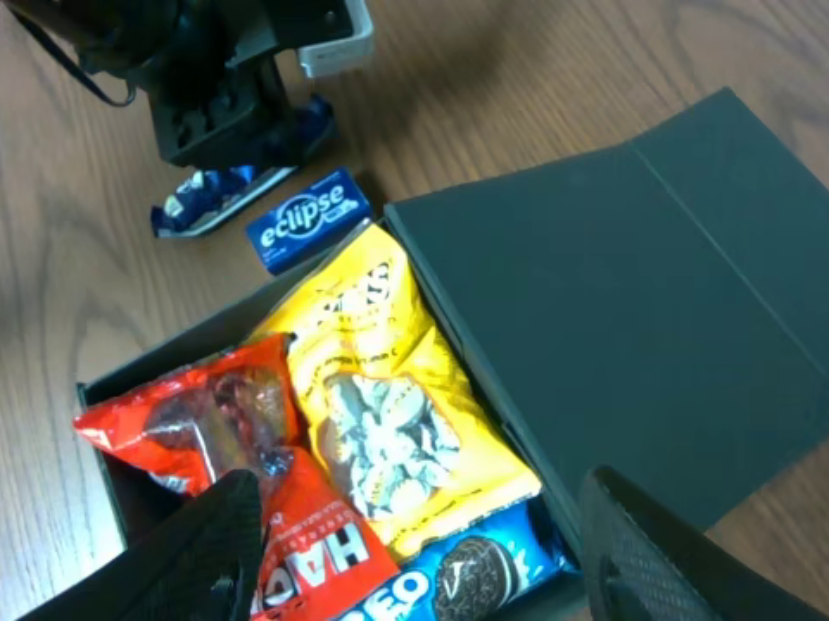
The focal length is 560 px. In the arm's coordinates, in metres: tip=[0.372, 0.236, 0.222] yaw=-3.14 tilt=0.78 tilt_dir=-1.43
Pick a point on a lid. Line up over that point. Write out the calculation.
Lid: pixel (684, 316)
Spot straight below the gripper: (467, 510)
Gap right in the picture ≈ 0.117 m
Gap up in the picture ≈ 0.099 m
Picture right, in the arm's axes = (cos(yaw), sin(yaw)) = (cos(-3.14), sin(-3.14)) = (-1.000, -0.002)
Picture up, in the arm's axes = (-sin(yaw), cos(yaw)) = (0.002, -1.000)
Move = gap right · picture right + gap up · picture up = 0.117 · (-1.000, -0.002) + 0.099 · (0.002, -1.000) = (-0.117, -0.099) m
Goal = tip + move = (0.372, 0.236) + (-0.117, -0.099) = (0.255, 0.137) m
Distance to move = √((-0.117)² + (-0.099)²) = 0.153 m
Lined up already (within 0.02 m)? 0.153 ≥ 0.02, so no
